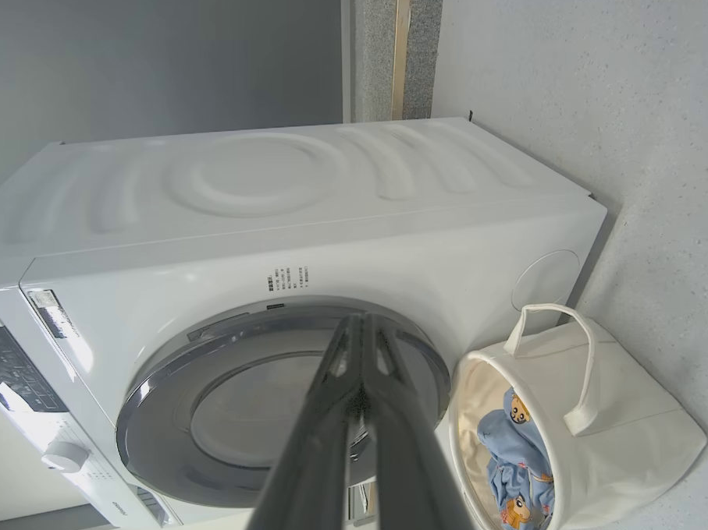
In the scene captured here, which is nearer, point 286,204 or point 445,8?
point 286,204

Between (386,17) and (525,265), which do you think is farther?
(386,17)

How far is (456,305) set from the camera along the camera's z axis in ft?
1.82

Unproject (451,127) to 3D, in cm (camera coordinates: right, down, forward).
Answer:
(20.8, -29.2, 84.2)

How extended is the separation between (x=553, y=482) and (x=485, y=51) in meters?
0.84

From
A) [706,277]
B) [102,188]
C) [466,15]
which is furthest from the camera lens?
[466,15]

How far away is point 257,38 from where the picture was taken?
1105 millimetres

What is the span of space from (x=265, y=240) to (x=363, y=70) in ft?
2.92

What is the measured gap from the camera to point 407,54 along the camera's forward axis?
3.306 ft

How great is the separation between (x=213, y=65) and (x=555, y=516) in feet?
4.09

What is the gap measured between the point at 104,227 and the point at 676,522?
83.7 cm

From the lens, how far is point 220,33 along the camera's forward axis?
1.08 meters

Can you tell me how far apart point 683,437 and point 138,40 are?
4.506ft

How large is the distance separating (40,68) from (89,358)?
93.3 centimetres

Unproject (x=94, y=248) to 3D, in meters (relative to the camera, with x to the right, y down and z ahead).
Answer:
(-0.286, -0.018, 0.432)

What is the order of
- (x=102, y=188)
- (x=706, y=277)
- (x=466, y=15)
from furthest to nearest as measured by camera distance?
1. (x=466, y=15)
2. (x=102, y=188)
3. (x=706, y=277)

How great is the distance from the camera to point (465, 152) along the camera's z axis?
0.71 m

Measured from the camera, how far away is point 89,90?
1.05 m

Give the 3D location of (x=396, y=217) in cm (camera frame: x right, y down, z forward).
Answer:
(5.3, -5.8, 48.4)

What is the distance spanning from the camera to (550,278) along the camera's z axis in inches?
22.42

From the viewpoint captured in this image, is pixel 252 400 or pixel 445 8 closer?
pixel 252 400

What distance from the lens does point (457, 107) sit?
3.263 ft

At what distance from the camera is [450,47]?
1.01 meters
